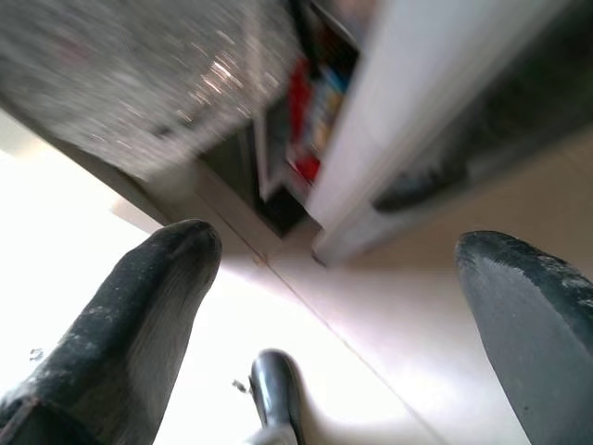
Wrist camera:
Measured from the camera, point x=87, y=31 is 193mm away.
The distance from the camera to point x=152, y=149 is 290mm.
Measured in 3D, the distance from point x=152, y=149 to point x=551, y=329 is 284mm.
